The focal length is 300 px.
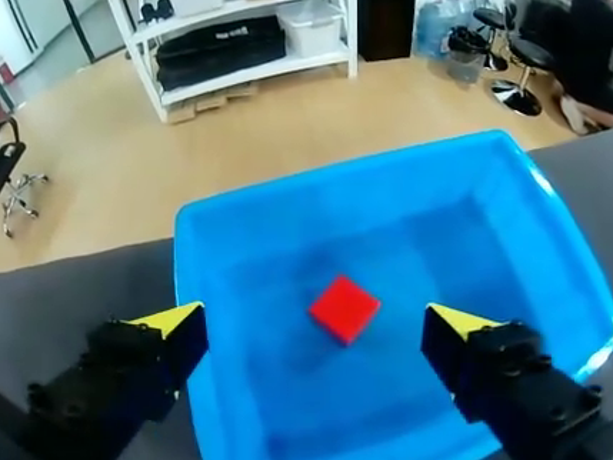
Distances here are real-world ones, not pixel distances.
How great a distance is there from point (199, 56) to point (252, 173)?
69.5cm

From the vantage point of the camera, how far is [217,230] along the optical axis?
6.73 inches

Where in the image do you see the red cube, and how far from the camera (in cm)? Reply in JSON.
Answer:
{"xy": [343, 309], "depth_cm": 16.3}

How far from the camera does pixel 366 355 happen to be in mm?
175

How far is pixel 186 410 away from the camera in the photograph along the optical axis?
16.8 cm

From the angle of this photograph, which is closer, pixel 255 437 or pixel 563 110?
pixel 255 437

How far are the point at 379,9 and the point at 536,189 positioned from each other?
163.1 centimetres

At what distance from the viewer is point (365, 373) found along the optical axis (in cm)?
16.9

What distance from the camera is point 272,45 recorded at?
1297mm

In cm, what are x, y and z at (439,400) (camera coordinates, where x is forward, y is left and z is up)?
(15.3, -8.1, -10.9)

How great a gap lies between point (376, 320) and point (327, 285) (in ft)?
0.132

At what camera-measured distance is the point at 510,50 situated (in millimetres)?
1109

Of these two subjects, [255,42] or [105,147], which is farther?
[105,147]

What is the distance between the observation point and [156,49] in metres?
1.273

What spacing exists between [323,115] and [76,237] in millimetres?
1337

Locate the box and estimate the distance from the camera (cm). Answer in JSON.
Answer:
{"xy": [273, 223], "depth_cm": 17.9}

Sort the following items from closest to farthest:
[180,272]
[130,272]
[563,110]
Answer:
[180,272]
[130,272]
[563,110]

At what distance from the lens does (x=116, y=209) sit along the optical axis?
1186 millimetres

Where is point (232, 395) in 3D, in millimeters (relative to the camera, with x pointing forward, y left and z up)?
(141, 40, -89)
